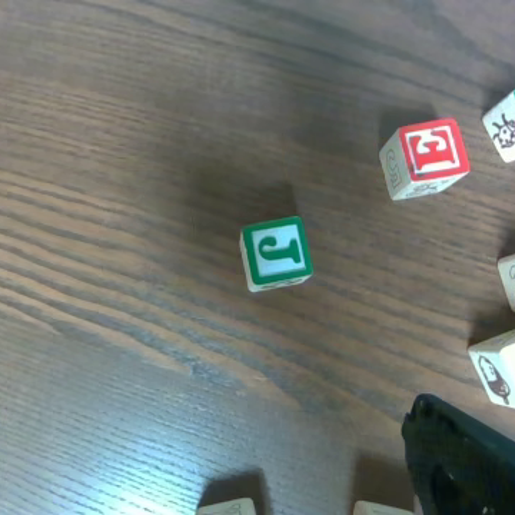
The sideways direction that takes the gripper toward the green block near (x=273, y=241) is right.
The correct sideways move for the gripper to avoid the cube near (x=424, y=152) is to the left.
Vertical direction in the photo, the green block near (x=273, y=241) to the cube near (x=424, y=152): up.
